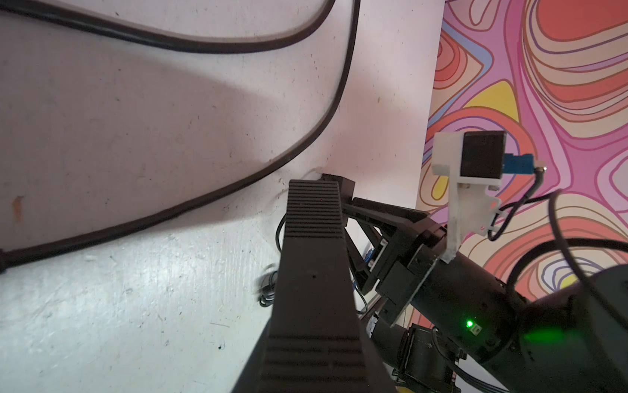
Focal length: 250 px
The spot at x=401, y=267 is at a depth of 0.19 m.
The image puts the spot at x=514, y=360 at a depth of 0.16 m.
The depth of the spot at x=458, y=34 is 0.61 m.
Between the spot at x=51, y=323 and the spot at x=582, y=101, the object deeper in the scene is the spot at x=582, y=101.
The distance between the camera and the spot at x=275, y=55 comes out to 0.19 m.
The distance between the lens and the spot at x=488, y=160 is 0.17 m.
